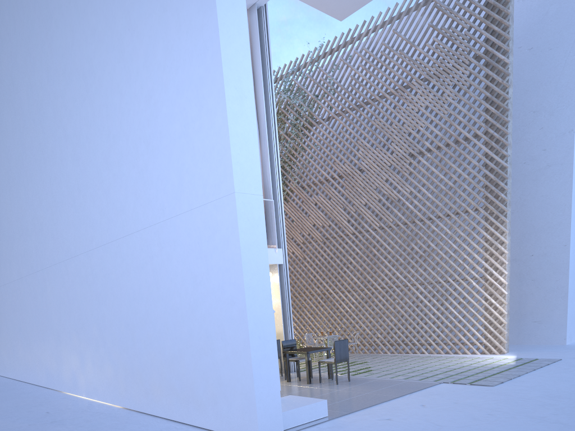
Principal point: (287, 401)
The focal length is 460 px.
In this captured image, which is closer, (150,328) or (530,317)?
(150,328)

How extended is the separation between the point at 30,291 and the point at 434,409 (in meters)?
4.96

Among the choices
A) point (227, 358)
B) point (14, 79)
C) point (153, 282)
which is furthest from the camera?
point (14, 79)

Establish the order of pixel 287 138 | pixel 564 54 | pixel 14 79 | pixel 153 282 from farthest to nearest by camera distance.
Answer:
pixel 287 138 > pixel 564 54 > pixel 14 79 > pixel 153 282

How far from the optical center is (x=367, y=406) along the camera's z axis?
134 inches

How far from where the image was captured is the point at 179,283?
303 centimetres

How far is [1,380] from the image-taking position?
729 cm

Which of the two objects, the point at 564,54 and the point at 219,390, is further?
the point at 564,54

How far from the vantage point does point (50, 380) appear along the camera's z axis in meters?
5.72

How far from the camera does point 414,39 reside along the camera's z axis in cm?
542

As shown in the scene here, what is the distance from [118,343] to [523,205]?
525 cm

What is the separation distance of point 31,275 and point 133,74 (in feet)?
10.7

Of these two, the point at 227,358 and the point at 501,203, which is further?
the point at 501,203

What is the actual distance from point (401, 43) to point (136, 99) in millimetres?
4192

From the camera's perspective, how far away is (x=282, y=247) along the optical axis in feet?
16.8

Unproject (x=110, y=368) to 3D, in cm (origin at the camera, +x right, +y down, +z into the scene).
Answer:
(-161, -30, 419)

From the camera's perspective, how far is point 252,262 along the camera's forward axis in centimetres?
255

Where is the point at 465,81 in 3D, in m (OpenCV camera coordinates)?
(1.97, -3.54, 5.11)

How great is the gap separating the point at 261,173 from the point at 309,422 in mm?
3267

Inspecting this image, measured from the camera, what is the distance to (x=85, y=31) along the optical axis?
10.8 feet

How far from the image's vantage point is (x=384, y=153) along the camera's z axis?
19.5ft

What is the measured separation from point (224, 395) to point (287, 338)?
2575 mm

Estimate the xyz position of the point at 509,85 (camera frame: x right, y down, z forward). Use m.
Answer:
(2.33, -3.32, 4.84)
